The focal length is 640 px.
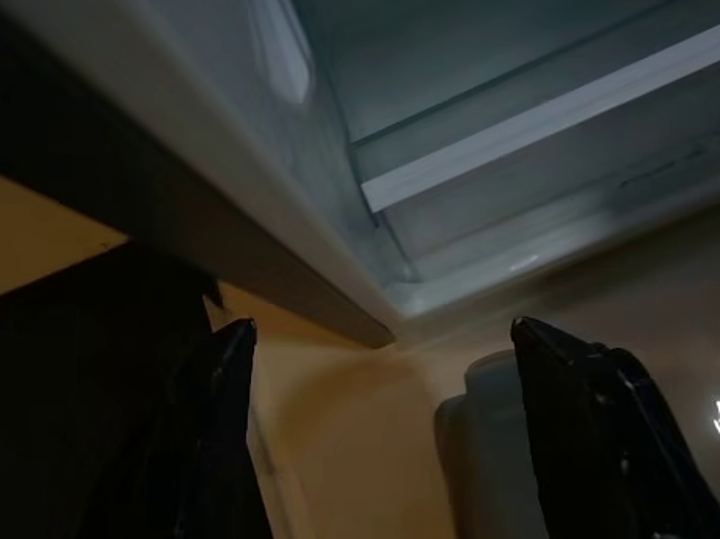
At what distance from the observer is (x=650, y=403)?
0.262 ft

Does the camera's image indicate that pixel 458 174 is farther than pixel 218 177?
Yes

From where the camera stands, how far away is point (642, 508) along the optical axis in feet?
0.225

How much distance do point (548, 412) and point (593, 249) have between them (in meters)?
0.516

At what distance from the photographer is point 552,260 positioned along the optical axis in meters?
0.570

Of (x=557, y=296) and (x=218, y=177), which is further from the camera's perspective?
(x=557, y=296)

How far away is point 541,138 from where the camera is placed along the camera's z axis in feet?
0.919

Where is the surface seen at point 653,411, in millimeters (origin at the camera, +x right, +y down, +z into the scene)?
(36, 18, 78)

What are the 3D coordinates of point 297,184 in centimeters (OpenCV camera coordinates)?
(-1.9, -2.6, 19.6)

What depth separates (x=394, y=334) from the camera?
23.40 inches

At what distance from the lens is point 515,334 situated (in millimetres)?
112

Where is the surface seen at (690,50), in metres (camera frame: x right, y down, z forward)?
(0.135, -0.089, 0.260)

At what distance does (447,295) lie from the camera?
23.00 inches

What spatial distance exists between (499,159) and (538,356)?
0.662 ft

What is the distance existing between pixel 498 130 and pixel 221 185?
17.1 cm

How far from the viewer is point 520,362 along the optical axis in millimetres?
112

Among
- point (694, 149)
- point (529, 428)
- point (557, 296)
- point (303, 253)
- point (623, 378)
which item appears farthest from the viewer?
point (557, 296)

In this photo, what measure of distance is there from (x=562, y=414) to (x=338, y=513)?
22.11 inches

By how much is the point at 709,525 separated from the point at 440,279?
527 mm

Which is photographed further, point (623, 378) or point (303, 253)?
point (303, 253)

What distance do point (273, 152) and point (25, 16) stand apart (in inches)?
3.52

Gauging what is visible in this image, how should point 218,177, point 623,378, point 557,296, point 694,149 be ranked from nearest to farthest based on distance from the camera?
point 623,378, point 218,177, point 694,149, point 557,296

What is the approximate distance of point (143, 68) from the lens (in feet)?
0.354
